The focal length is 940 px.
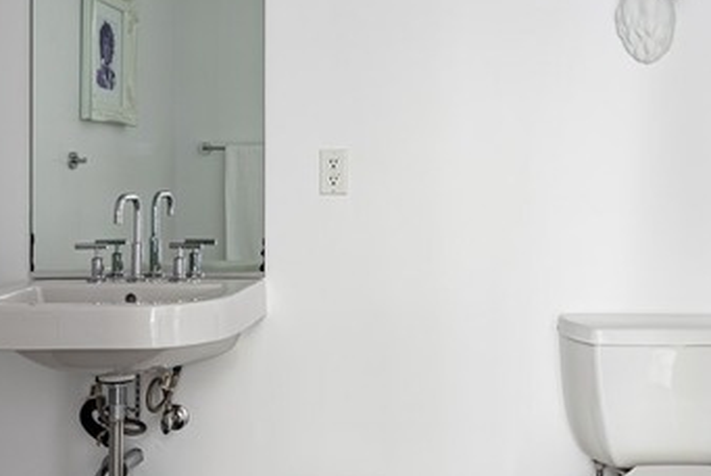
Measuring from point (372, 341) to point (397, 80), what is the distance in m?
0.67

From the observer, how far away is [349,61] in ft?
7.91

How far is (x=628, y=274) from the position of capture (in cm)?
235

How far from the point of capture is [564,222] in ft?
7.77

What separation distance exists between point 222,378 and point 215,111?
69 cm

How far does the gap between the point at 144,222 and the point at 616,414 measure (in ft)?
4.24

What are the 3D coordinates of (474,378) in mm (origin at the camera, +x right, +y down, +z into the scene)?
(310, 360, 2426)

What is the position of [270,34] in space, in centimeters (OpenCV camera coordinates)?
(-21, -52, 244)

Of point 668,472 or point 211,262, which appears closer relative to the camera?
point 668,472

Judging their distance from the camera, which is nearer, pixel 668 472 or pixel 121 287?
pixel 668 472

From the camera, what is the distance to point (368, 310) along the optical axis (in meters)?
2.45

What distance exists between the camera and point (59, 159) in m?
2.56

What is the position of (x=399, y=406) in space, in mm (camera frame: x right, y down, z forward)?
(119, 429, 2456)

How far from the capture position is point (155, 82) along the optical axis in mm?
2523

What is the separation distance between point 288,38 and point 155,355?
847 millimetres

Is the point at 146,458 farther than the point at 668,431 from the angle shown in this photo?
Yes

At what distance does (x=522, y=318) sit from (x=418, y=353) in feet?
0.93

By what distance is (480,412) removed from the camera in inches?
95.6

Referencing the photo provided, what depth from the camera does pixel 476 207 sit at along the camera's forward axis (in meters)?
2.40

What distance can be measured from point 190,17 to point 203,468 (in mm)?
1160

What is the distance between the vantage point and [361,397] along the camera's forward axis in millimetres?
2468
